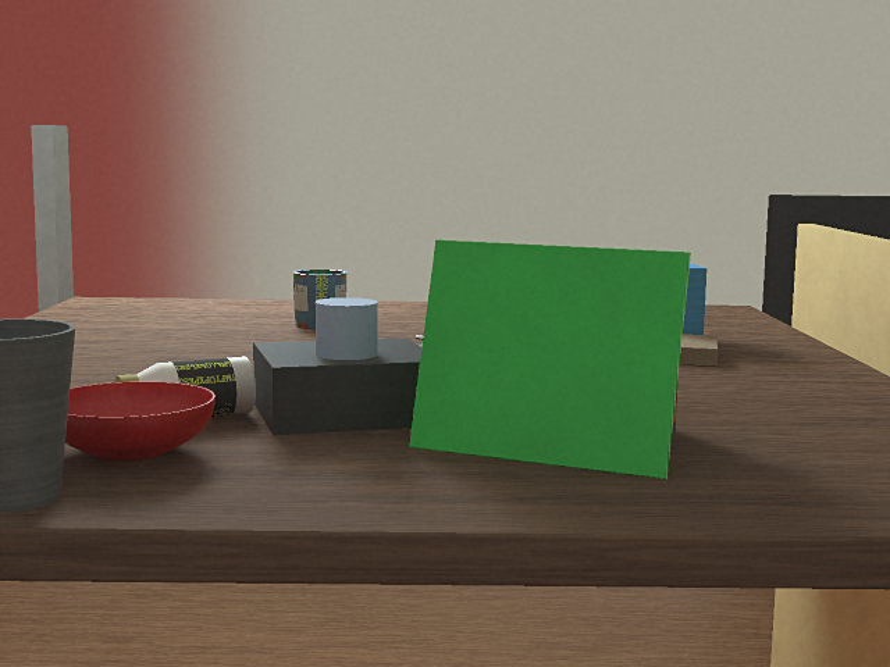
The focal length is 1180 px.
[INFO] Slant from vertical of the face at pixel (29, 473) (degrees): 7°
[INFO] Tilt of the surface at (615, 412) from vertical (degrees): 16°
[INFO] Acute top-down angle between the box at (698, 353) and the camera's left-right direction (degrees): 78°
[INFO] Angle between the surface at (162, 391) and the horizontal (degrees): 81°
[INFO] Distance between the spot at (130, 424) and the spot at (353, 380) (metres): 0.179 m
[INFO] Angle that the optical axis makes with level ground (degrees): 9°
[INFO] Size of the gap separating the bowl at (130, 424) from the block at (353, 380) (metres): 0.047 m
